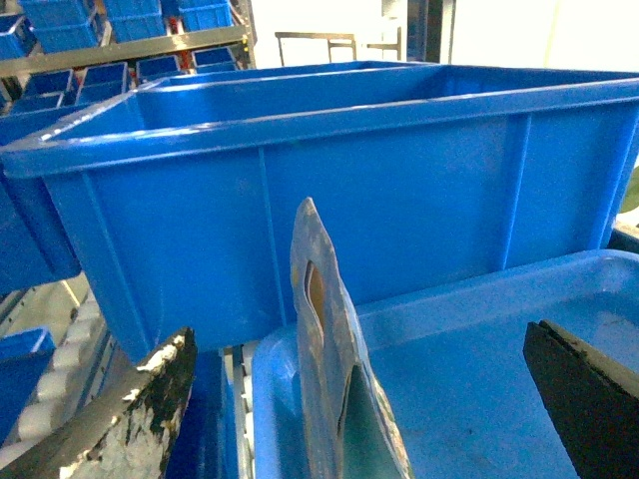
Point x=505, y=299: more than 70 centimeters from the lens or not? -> No
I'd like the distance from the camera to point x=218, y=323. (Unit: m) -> Approx. 0.296 meters
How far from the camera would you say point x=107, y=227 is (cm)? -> Approx. 24.2 centimeters
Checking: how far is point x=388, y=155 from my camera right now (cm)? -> Approx. 27.1 centimeters
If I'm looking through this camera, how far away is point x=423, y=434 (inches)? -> Approx. 9.8 inches
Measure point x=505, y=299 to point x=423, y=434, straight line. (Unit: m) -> Approx. 0.144 meters
